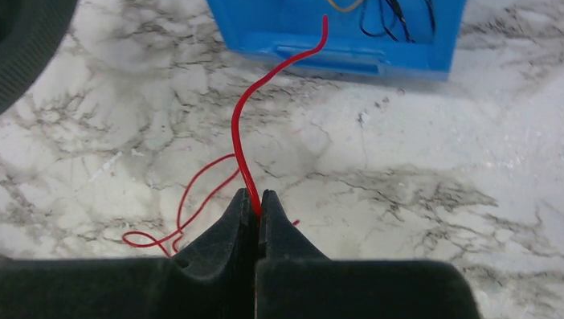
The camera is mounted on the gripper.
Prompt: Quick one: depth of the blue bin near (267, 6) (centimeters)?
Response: It's about 27.0 centimeters away.

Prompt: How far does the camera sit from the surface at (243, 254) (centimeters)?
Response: Depth: 8.4 centimeters.

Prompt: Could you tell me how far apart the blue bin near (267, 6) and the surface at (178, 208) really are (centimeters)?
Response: I'd say 20.2 centimeters.

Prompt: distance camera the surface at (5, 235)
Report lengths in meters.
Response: Its depth is about 0.441 meters.

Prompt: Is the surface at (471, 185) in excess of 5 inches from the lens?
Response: Yes

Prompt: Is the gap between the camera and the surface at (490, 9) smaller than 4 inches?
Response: No

